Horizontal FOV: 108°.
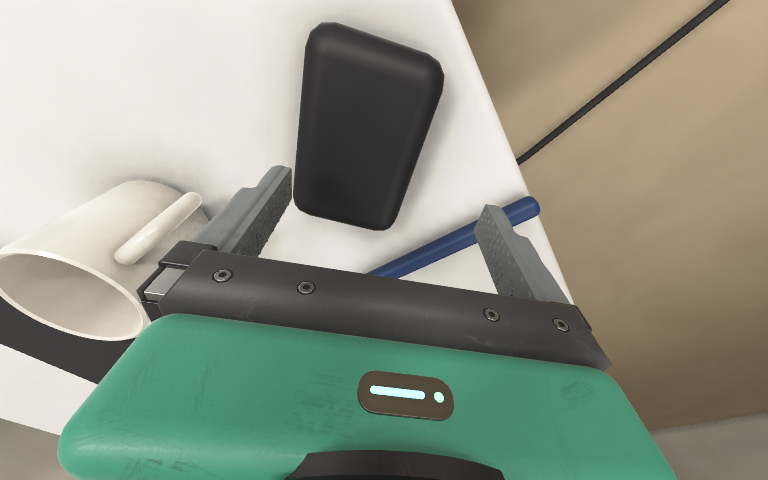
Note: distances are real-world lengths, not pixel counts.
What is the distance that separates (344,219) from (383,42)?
109 mm

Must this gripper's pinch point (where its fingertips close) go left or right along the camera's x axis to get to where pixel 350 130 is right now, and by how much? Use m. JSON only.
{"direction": "left", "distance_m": 0.022}

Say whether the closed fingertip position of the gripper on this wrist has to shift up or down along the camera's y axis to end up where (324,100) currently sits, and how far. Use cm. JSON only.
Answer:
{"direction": "up", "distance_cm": 5.4}

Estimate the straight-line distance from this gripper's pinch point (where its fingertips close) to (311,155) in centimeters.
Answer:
5.7

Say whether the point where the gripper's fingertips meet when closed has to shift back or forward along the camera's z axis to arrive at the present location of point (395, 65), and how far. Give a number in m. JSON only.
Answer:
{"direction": "back", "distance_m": 0.019}

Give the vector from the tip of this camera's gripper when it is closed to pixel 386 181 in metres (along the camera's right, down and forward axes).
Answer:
(-0.001, -0.015, 0.019)

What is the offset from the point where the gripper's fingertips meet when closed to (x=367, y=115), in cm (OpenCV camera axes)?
(-1.2, -4.8, -0.5)

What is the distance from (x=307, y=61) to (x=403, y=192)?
0.094 meters

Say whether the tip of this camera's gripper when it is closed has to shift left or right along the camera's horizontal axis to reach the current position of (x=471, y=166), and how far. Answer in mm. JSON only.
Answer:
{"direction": "right", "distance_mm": 62}

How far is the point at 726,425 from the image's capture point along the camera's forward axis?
2158 mm

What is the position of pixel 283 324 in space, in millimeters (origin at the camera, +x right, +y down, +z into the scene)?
(-23, 19, 64)

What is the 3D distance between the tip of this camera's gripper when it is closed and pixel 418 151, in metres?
0.040

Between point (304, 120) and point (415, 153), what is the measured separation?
0.069 meters

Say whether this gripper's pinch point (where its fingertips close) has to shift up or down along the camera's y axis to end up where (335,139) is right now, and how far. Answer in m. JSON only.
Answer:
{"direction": "up", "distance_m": 0.037}

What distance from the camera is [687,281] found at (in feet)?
4.280

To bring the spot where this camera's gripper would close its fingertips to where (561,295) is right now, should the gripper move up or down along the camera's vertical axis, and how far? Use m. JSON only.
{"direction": "down", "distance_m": 0.044}

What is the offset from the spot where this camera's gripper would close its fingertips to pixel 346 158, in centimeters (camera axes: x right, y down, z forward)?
(-2.6, -2.8, 1.0)

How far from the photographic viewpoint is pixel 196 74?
0.572 ft

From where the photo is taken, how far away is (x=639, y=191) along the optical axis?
3.396 ft

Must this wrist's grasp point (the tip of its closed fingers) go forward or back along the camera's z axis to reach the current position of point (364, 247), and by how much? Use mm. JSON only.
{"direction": "forward", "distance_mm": 92}
